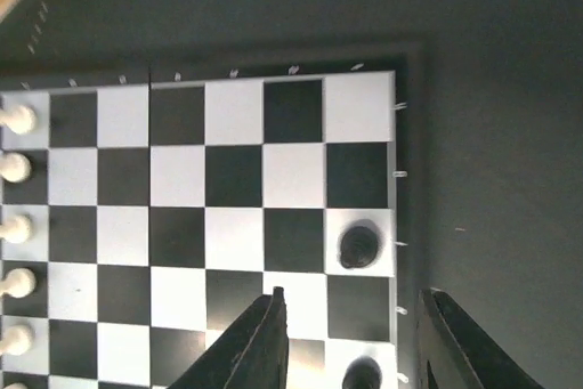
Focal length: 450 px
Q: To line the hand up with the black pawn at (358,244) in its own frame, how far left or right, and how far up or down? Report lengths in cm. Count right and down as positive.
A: (0.4, 5.3)
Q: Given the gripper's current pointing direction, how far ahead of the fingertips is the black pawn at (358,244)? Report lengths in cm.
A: 9.7
